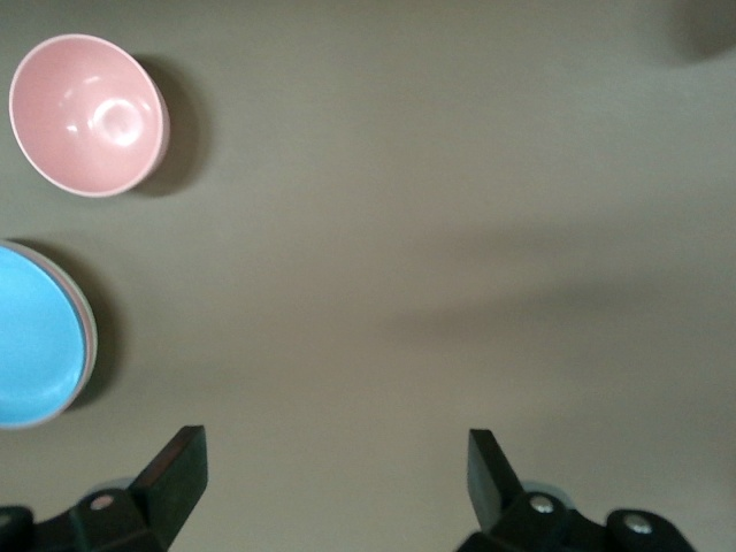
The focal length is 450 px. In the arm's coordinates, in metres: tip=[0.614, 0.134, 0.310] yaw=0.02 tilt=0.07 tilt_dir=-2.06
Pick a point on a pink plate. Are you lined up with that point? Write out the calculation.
Pink plate: pixel (87, 109)
Spot straight below the gripper: (367, 282)
Gap right in the image ≈ -0.268 m
Gap up in the image ≈ 0.175 m
Image right, in the arm's axes = (cos(yaw), sin(yaw)) = (cos(0.02), sin(0.02)) = (1.000, 0.020)
Image up, in the arm's axes = (-sin(yaw), cos(yaw)) = (-0.020, 1.000)
Move = gap right × image right + gap up × image up = -0.268 × (1.000, 0.020) + 0.175 × (-0.020, 1.000) = (-0.272, 0.170) m
Goal = tip + move = (0.614, 0.134) + (-0.272, 0.170) = (0.342, 0.304) m
Length of the move = √((-0.272)² + 0.170²) = 0.321 m
Lined up (within 0.02 m)? 0.321 ≥ 0.02, so no
